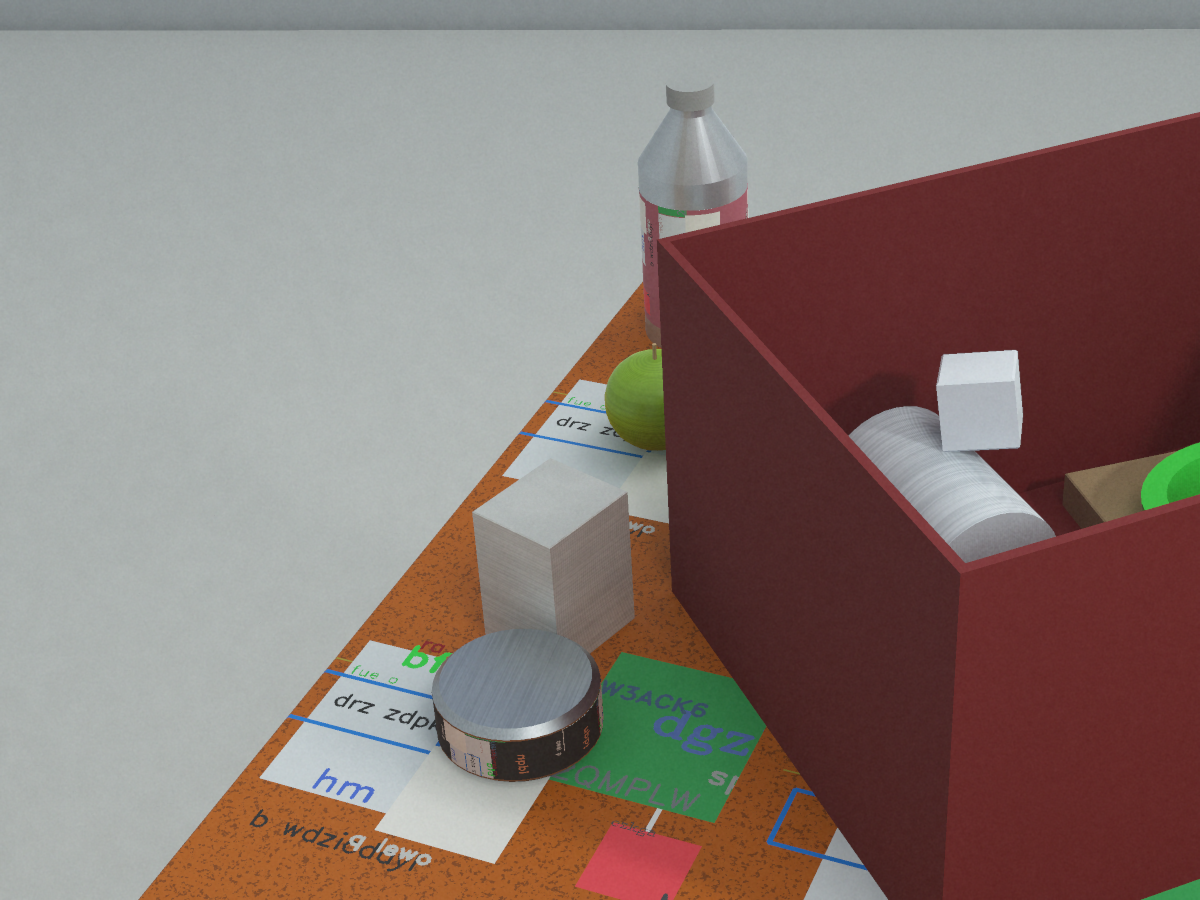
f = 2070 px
How far off is the can at 518,705 from whoever took this picture?

Around 101.8 centimeters.

Identify whichever of the block at 556,556 and point 110,834 lies farther from the camera.

Point 110,834.

How far is the cube at 980,401 from where the picture was taken?

Around 104.0 centimeters.

I need to know which is nearer the camera, point 657,322 or point 1093,332.

Point 1093,332.

Answer this for the image: point 496,485 closer to the camera than point 736,661? True or false?

False.

Along the viewing direction, how far away is point 1196,342?

Around 118.8 centimeters.

The can at 518,705 is how far from point 110,834?

Around 129.6 centimeters.

Is the separation between point 985,186 and the camera under 50 centimeters? True or false?

False.

